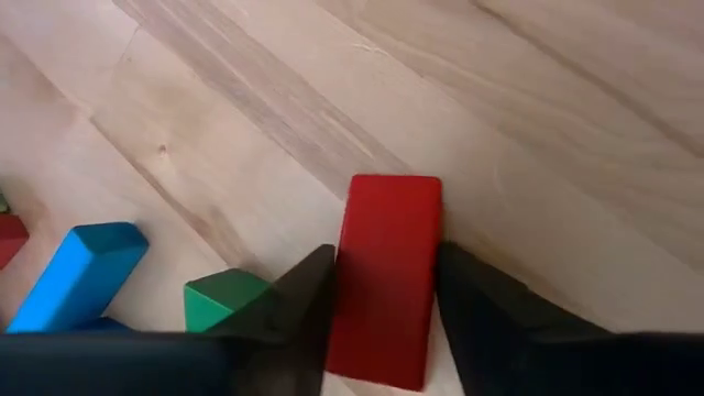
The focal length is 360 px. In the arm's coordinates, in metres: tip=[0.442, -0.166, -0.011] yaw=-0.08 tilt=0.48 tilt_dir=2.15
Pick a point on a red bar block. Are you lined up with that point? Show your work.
Red bar block: pixel (385, 275)
Going straight down, the gripper lands at: (387, 263)
Gap right in the image ≈ 0.004 m
Gap up in the image ≈ 0.000 m
Image right, in the arm's axes = (cos(yaw), sin(yaw)) = (cos(-0.08), sin(-0.08)) = (0.997, -0.080)
Image up, in the arm's axes = (-sin(yaw), cos(yaw)) = (0.080, 0.997)
Move = gap right × image right + gap up × image up = 0.004 × (0.997, -0.080) + 0.000 × (0.080, 0.997) = (0.004, 0.000) m
Target = tip + move = (0.442, -0.166) + (0.004, 0.000) = (0.446, -0.166) m
Distance to move = √(0.004² + 0.000²) = 0.004 m
Lined up (within 0.02 m)? 0.004 < 0.02, so yes
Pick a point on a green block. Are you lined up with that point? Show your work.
Green block: pixel (226, 299)
Going straight down, the gripper lands at: (387, 263)
Gap right in the image ≈ -0.038 m
Gap up in the image ≈ -0.007 m
Image right, in the arm's axes = (cos(yaw), sin(yaw)) = (cos(-0.08), sin(-0.08)) = (0.997, -0.080)
Image up, in the arm's axes = (-sin(yaw), cos(yaw)) = (0.080, 0.997)
Move = gap right × image right + gap up × image up = -0.038 × (0.997, -0.080) + (-0.007) × (0.080, 0.997) = (-0.038, -0.004) m
Target = tip + move = (0.442, -0.166) + (-0.038, -0.004) = (0.404, -0.170) m
Distance to move = √((-0.038)² + (-0.004)²) = 0.038 m
Lined up (within 0.02 m)? 0.038 ≥ 0.02, so no
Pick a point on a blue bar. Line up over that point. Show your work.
Blue bar: pixel (77, 275)
Going straight down, the gripper lands at: (387, 263)
Gap right in the image ≈ -0.094 m
Gap up in the image ≈ -0.005 m
Image right, in the arm's axes = (cos(yaw), sin(yaw)) = (cos(-0.08), sin(-0.08)) = (0.997, -0.080)
Image up, in the arm's axes = (-sin(yaw), cos(yaw)) = (0.080, 0.997)
Move = gap right × image right + gap up × image up = -0.094 × (0.997, -0.080) + (-0.005) × (0.080, 0.997) = (-0.094, 0.003) m
Target = tip + move = (0.442, -0.166) + (-0.094, 0.003) = (0.348, -0.163) m
Distance to move = √((-0.094)² + 0.003²) = 0.094 m
Lined up before the move (within 0.02 m)? 0.094 ≥ 0.02, so no
